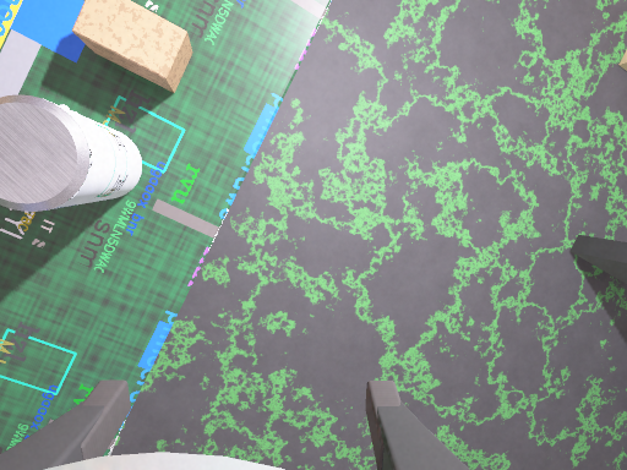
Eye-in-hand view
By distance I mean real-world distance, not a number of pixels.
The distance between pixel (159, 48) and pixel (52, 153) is 11.9 centimeters.
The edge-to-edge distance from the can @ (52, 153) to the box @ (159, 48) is 4.5 centimeters.
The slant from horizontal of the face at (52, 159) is 0 deg.
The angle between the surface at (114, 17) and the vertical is 90 deg.
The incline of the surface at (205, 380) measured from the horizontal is 0 deg.
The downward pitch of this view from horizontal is 76 deg.
